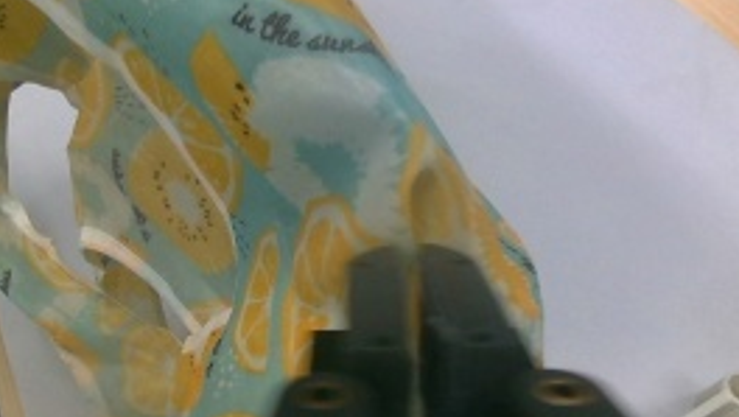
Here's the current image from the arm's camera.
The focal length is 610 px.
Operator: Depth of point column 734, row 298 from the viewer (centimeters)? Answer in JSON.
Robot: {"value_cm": 32.9}
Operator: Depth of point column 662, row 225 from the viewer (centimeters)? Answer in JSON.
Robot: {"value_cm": 35.5}
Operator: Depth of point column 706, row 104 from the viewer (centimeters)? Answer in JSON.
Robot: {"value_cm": 39.1}
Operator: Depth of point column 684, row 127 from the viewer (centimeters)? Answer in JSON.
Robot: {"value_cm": 38.5}
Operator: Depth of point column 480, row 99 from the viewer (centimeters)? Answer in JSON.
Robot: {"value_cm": 41.6}
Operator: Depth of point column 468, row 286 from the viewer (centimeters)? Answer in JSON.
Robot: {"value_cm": 9.4}
